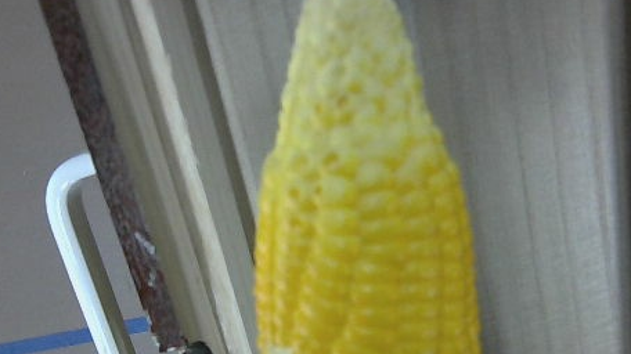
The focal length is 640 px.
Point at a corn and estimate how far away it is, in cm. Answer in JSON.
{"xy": [367, 289], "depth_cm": 11.2}
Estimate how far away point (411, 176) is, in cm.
11.0
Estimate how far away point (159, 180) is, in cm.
18.6
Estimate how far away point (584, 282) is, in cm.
25.4
